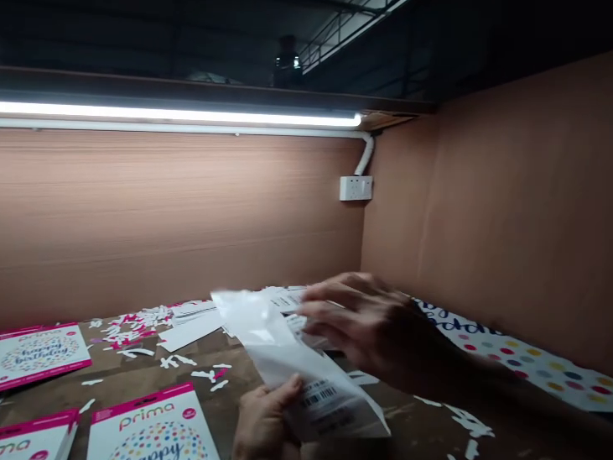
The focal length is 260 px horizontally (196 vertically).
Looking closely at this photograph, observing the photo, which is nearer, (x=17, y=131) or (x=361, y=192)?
(x=17, y=131)

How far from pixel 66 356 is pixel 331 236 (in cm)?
75.2

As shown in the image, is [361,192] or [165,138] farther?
[361,192]

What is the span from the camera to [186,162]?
578 mm

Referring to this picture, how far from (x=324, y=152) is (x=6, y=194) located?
0.75 meters

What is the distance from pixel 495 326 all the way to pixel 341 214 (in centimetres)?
47.2

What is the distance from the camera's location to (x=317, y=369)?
0.30 metres

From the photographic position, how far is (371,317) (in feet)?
0.62

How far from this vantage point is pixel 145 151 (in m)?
0.52

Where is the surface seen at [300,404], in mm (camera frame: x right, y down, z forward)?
(-7, 232, 269)

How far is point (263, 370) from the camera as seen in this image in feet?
0.94

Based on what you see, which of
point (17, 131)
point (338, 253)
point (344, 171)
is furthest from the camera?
point (338, 253)

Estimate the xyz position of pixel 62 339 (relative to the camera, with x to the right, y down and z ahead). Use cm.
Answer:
(-49.6, 30.2, 43.9)

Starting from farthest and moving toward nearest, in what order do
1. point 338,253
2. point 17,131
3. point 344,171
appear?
point 338,253 > point 344,171 > point 17,131

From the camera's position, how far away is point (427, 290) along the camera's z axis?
731 millimetres

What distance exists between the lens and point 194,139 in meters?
0.56

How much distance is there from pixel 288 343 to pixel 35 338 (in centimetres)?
54.8

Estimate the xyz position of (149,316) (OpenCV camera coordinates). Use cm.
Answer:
(-37.7, 28.1, 57.1)

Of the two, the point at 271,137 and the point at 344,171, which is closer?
the point at 271,137

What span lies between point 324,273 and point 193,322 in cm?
47.7

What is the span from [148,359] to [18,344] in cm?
27.2

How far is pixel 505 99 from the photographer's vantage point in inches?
21.68

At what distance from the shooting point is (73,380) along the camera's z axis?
1.165ft
